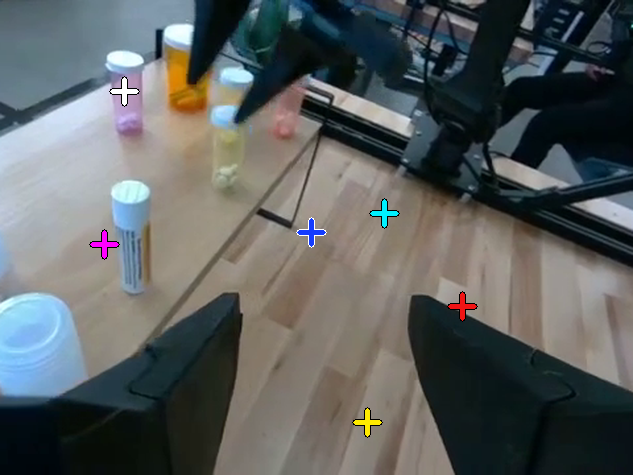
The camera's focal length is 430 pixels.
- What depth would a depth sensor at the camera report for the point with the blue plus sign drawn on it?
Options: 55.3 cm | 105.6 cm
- 55.3 cm
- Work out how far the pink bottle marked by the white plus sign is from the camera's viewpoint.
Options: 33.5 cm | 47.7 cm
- 33.5 cm
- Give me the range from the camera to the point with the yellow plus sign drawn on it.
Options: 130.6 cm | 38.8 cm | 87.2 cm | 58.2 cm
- 38.8 cm
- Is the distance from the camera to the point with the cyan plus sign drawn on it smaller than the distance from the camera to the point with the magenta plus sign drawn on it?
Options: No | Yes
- No
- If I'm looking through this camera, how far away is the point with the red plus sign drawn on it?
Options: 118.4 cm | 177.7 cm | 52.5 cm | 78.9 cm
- 52.5 cm
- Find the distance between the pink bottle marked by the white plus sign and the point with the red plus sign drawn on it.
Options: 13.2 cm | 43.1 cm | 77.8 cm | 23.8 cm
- 43.1 cm
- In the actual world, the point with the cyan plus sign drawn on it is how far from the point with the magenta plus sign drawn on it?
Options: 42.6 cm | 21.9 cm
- 42.6 cm
